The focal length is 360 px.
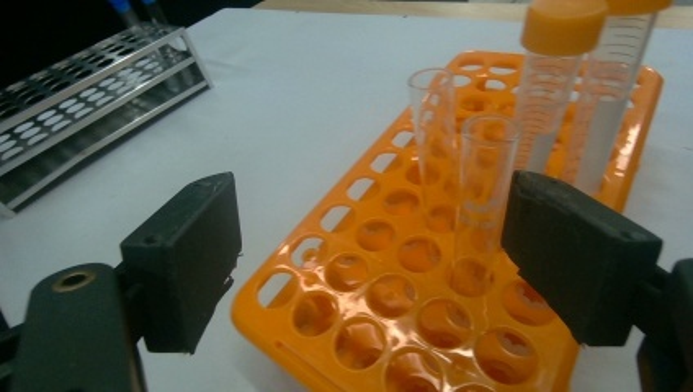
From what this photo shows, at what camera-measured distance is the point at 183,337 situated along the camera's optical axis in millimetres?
71

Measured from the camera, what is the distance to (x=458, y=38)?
38.6cm

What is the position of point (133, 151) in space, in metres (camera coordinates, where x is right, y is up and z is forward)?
(-0.221, 0.046, 0.367)

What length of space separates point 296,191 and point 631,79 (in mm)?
204

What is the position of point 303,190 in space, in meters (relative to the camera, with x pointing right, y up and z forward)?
(-0.032, 0.004, 0.269)

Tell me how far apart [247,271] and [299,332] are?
9.8 cm

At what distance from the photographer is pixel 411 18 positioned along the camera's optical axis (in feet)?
1.48

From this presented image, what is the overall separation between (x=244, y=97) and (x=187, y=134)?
0.248 ft

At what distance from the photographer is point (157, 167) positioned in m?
0.33

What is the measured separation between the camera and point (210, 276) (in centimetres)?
8.1

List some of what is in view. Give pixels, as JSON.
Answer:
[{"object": "uncapped clear tube", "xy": [484, 196]}]

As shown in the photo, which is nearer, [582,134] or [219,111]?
[582,134]

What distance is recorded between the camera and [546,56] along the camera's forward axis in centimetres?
10.6

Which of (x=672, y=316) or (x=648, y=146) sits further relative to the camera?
(x=648, y=146)

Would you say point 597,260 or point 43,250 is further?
point 43,250

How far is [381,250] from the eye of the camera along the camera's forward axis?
0.16 meters

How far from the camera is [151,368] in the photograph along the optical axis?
19.4 cm

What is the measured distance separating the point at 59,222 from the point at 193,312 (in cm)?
31.9
